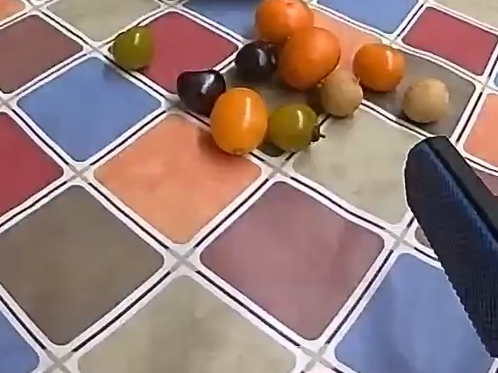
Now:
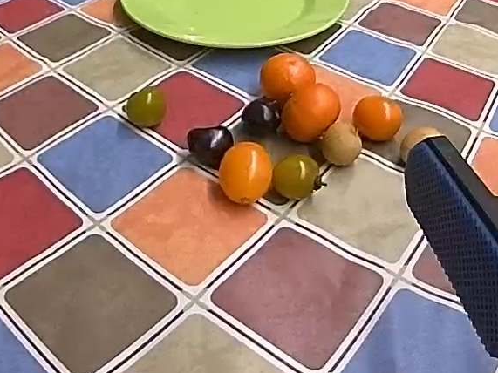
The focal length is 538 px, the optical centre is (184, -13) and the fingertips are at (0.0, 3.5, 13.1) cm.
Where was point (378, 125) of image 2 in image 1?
[379, 74]
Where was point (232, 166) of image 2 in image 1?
[225, 114]
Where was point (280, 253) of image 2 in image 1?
[274, 209]
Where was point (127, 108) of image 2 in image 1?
[114, 49]
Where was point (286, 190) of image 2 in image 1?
[282, 141]
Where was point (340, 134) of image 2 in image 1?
[340, 82]
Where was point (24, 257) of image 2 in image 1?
[1, 210]
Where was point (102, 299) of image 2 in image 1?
[83, 258]
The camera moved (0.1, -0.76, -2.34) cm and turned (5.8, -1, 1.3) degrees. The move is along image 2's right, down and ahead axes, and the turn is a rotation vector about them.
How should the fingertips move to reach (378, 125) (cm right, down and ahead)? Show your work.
In image 1: (379, 74)
Lens distortion: too large to triangulate
Depth by eye ≈ 32.7 cm
Right of the camera ≈ 12.6 cm
Down from the camera ≈ 9.0 cm
From the fingertips = (right, down, depth) − fingertips = (12.6, 9.0, 32.7) − (0.0, 3.5, 13.1) = (12.6, 5.5, 19.6) cm
Would the fingertips close on that exact spot? no
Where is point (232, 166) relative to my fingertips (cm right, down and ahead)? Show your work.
In image 1: (225, 114)
Lens distortion: small
With the camera's turn undone = (225, 114) rotated by (-5.8, 1, -1.3) degrees = (239, 172)
Disparity in x = 239 − 232 = 7 px, too small to triangulate
Depth by eye ≈ 29.4 cm
Right of the camera ≈ 2.7 cm
Down from the camera ≈ 10.2 cm
From the fingertips = (right, down, depth) − fingertips = (2.7, 10.2, 29.4) − (0.0, 3.5, 13.1) = (2.7, 6.7, 16.3) cm
Would the fingertips close on that exact spot? no
